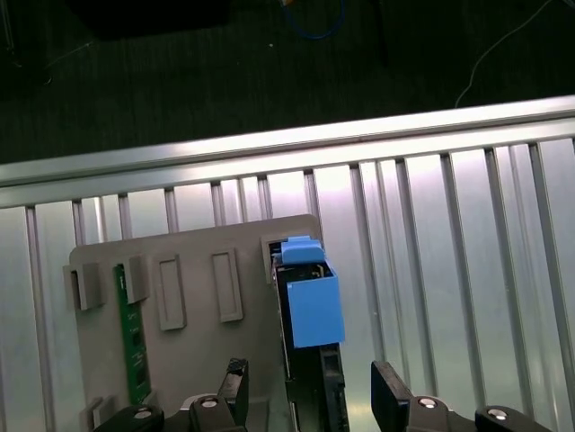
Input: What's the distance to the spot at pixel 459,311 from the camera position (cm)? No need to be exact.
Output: Looks like 30 centimeters.
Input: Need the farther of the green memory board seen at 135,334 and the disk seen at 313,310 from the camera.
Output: My answer is the green memory board.
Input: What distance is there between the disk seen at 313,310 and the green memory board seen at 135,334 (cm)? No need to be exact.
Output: Estimated: 19 centimeters.
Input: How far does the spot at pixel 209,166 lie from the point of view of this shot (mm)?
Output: Looks like 302 millimeters.
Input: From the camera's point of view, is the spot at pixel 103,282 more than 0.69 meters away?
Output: No
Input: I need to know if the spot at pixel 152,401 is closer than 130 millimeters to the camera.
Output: No
